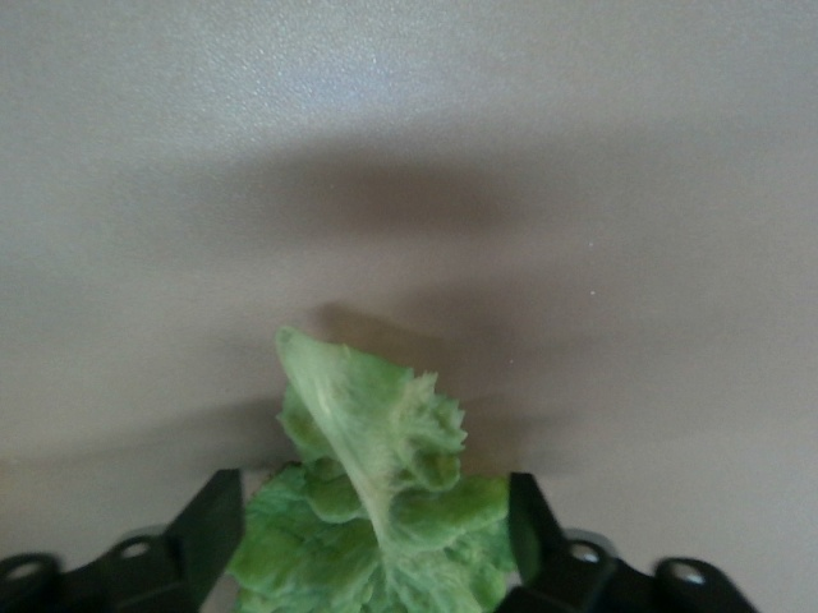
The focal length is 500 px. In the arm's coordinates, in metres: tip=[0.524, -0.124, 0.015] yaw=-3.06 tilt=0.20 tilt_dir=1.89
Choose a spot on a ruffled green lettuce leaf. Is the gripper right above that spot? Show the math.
Ruffled green lettuce leaf: at (372, 436)
Going straight down, the gripper lands at: (379, 488)
Error right in the image ≈ -0.001 m
Error up in the image ≈ 0.023 m
Image right, in the arm's axes = (cos(yaw), sin(yaw)) = (cos(-3.06), sin(-3.06)) = (-0.997, -0.082)
Image up, in the arm's axes = (-sin(yaw), cos(yaw)) = (0.082, -0.997)
Move = error right × image right + error up × image up = -0.001 × (-0.997, -0.082) + 0.023 × (0.082, -0.997) = (0.003, -0.023) m
Target = tip + move = (0.524, -0.124) + (0.003, -0.023) = (0.527, -0.147) m
Distance to move = √(0.003² + (-0.023)²) = 0.023 m
Lined up (within 0.02 m)? 0.023 ≥ 0.02, so no
